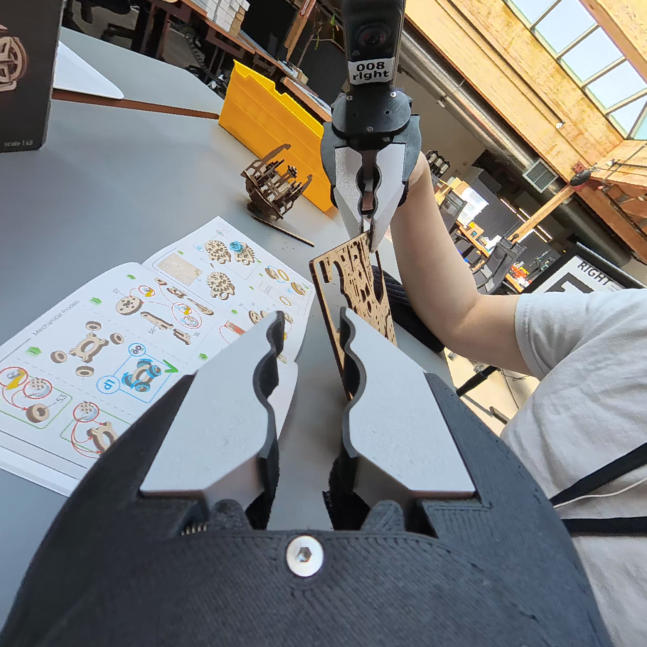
estimated depth of pixel (31, 214) - 205 mm
3D distance between pixel (45, 243) and pixel (31, 214) - 29 mm
camera depth of pixel (267, 238) - 408 mm
pixel (352, 313)/pixel (573, 450) closer to camera - pixel (352, 313)
